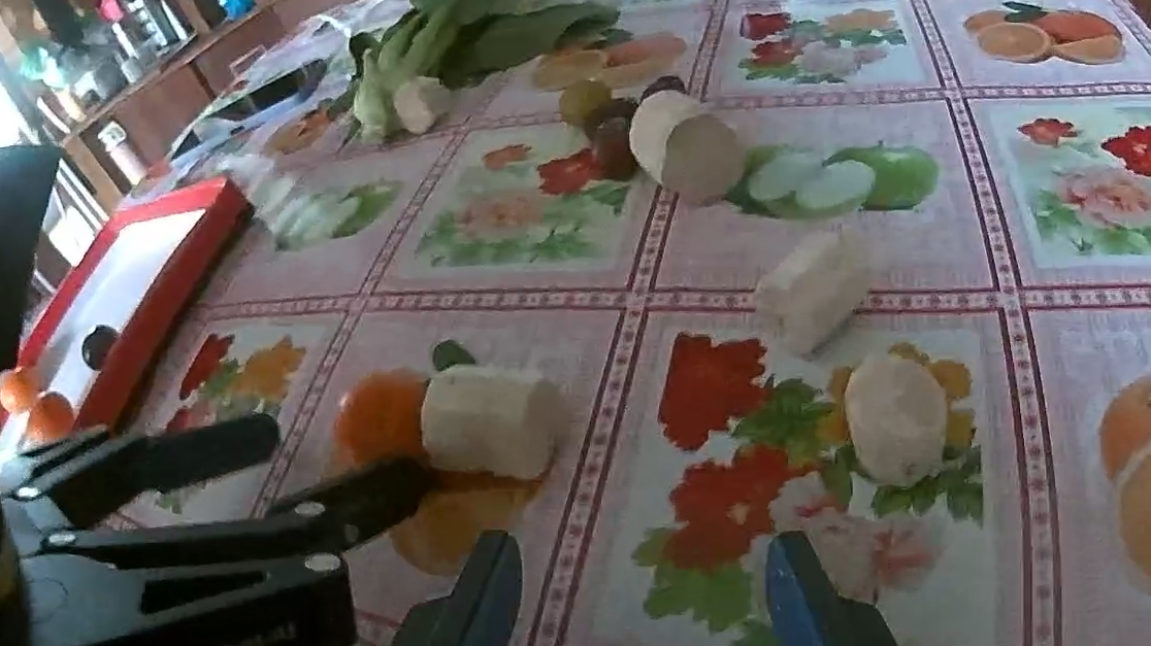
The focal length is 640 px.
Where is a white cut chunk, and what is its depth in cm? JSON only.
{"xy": [488, 418], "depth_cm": 16.7}
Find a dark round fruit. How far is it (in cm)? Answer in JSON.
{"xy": [104, 335], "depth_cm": 27.9}
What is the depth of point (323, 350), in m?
0.237
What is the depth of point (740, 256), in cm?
21.1
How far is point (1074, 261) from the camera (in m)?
0.167
